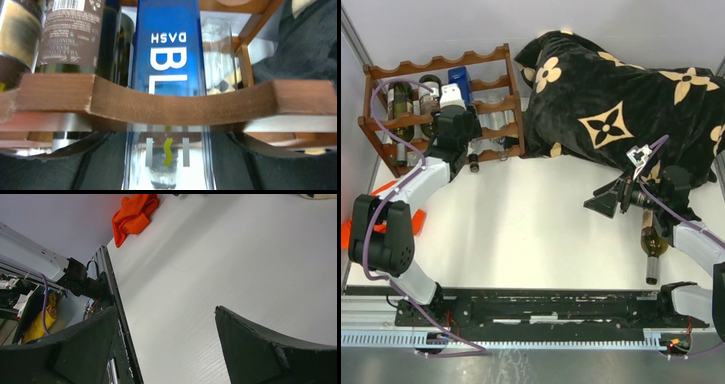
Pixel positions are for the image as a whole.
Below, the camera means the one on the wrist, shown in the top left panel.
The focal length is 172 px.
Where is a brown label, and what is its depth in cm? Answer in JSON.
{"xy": [71, 36], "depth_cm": 14.9}
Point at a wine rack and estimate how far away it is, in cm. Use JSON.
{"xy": [179, 105], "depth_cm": 8.5}
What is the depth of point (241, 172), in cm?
7.6
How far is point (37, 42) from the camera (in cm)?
19.5
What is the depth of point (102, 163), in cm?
8.2
